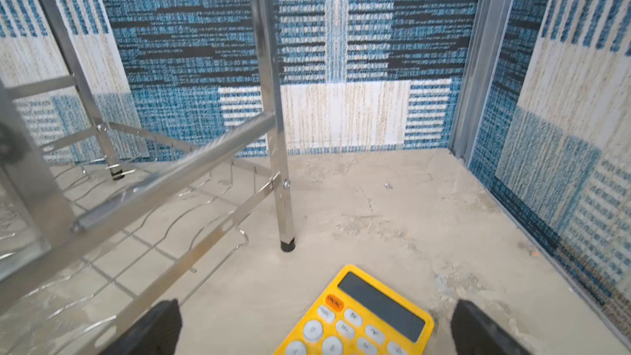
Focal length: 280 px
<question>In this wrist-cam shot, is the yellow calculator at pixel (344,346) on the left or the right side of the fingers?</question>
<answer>Right.</answer>
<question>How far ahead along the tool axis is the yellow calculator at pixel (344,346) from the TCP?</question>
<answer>70 millimeters.</answer>
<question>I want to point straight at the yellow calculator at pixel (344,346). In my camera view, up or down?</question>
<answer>Down.</answer>
